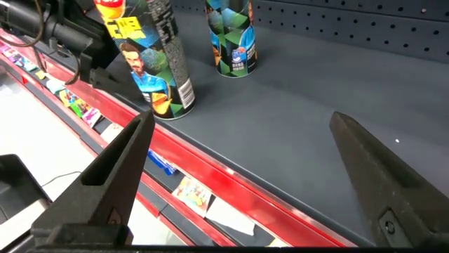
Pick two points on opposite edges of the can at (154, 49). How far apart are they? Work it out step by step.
Actual span: about 6.0 cm
Edges: (128, 63), (179, 38)
Span in pixels = sqrt((179 - 128)^2 + (63 - 38)^2) = 57 px
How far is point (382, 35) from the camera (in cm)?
33.8
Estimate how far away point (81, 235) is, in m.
0.062
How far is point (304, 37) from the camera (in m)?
0.403
